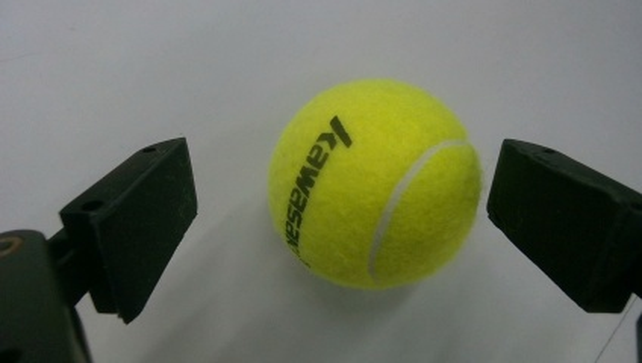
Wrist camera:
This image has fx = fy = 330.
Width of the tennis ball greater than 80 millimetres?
no
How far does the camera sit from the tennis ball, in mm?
76 millimetres
